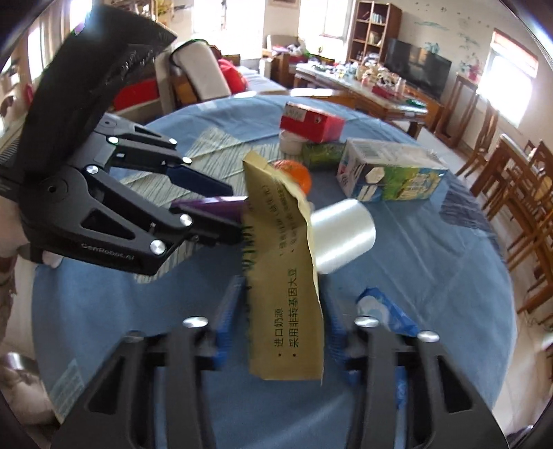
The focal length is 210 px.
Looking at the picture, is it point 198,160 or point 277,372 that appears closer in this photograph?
point 277,372

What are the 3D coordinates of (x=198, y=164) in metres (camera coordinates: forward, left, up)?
(0.219, 0.088, 0.074)

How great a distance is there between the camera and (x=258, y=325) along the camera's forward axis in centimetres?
10.3

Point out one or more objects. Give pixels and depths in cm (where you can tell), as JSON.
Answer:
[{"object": "crumpled tan paper bag", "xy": [287, 276], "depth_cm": 10.1}, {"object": "crumpled blue plastic wrapper", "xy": [387, 311]}, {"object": "translucent white cup", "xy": [340, 235], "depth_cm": 12.3}]

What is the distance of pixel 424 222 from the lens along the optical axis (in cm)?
18.7

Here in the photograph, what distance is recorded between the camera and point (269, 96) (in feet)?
1.100

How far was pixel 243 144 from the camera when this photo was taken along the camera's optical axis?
0.245m

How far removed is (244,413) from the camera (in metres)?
0.089

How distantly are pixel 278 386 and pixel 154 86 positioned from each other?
1.121 metres

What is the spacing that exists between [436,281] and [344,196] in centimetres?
12.1

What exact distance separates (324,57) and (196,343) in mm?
3694

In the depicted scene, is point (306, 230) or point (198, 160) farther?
point (198, 160)

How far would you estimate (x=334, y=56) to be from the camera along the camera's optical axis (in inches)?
117.02

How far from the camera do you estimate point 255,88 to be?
4.668 feet

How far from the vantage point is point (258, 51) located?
2.513 m

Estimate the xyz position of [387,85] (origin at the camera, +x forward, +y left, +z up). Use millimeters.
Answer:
(1538, -1091, 1433)

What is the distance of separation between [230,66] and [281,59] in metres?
2.032

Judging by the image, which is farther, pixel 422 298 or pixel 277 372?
pixel 422 298
